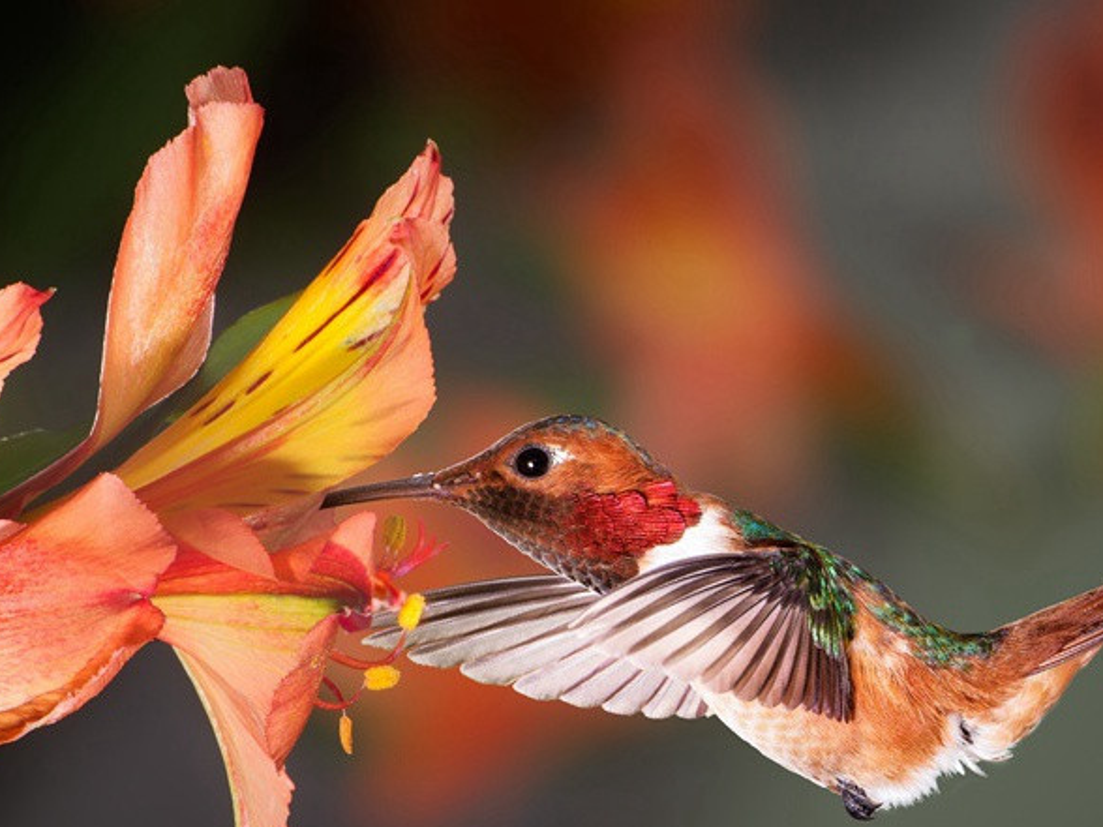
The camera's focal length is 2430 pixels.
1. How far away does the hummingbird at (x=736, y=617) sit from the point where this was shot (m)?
0.222 meters
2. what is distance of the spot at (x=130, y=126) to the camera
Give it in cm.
31.7 centimeters
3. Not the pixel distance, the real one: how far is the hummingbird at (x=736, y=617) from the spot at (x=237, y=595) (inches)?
2.2 inches
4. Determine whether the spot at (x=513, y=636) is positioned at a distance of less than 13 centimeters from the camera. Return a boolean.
false
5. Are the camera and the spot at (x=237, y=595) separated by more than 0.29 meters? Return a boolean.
false
